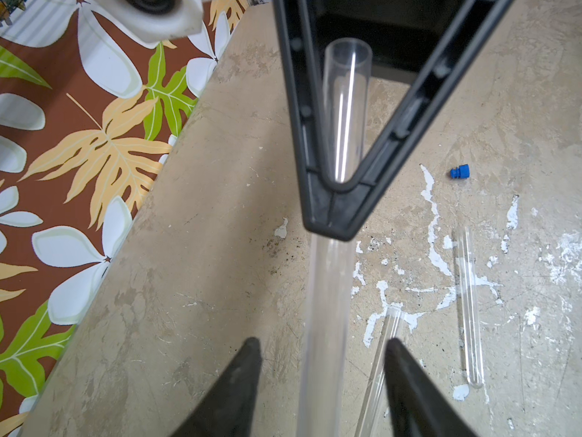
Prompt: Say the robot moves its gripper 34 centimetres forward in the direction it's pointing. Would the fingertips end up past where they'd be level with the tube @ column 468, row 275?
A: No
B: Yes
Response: B

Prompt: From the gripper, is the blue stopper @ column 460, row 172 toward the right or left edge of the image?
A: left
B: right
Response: B

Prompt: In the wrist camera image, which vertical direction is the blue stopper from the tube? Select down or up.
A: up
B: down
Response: A

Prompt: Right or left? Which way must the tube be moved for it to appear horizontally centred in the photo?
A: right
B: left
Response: B

